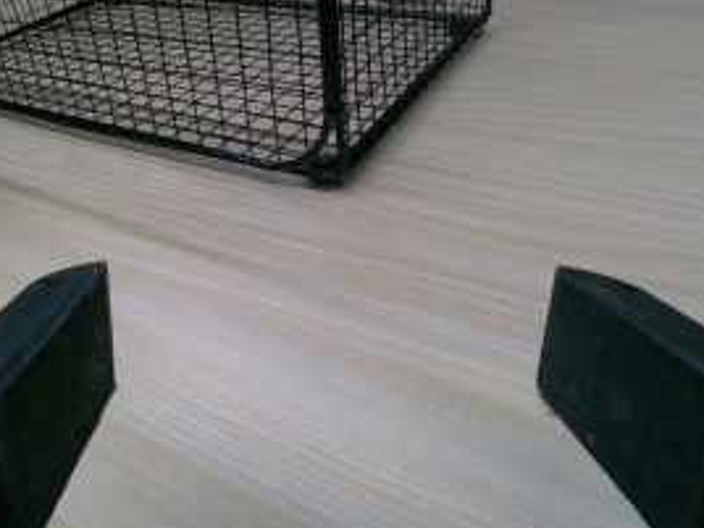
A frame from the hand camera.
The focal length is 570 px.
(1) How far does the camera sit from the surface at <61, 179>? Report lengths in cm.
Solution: 24.7 cm
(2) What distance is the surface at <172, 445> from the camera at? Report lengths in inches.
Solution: 5.8 in
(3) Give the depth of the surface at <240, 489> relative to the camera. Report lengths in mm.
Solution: 139 mm
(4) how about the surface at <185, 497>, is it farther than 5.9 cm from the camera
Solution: Yes
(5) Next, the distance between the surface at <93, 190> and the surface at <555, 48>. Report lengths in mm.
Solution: 269 mm
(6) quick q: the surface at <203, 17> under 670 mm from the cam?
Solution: Yes
